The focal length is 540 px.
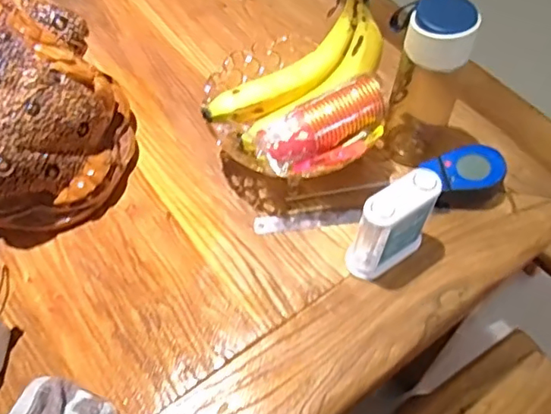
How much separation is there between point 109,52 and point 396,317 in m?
0.53

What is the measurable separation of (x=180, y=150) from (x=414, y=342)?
0.36 metres

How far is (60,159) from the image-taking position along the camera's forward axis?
561 mm

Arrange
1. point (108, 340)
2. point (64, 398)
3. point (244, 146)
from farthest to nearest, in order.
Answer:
point (244, 146)
point (108, 340)
point (64, 398)

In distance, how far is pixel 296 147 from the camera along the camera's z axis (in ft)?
1.80

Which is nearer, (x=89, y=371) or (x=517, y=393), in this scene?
(x=89, y=371)

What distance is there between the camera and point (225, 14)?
0.81m

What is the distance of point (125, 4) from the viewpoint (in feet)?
2.70

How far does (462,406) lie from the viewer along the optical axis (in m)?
0.79

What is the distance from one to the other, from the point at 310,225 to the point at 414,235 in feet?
0.39

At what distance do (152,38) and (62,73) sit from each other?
245mm

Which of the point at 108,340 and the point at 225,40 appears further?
the point at 225,40

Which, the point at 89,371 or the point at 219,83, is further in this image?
the point at 219,83

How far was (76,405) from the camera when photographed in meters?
0.49

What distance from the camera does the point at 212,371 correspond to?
529 mm

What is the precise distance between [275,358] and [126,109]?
350 millimetres

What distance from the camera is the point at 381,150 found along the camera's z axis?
660mm

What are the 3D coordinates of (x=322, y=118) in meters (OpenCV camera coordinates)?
(0.048, -0.090, 0.554)

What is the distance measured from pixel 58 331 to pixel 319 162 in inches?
12.55

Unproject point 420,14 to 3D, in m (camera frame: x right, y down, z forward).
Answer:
(0.136, -0.181, 0.515)

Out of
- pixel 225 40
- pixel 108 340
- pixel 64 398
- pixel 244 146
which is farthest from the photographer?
pixel 225 40

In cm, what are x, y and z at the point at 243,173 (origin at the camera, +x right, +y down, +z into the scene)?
(-3.9, -4.0, 65.1)

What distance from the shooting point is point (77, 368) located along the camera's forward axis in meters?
0.53
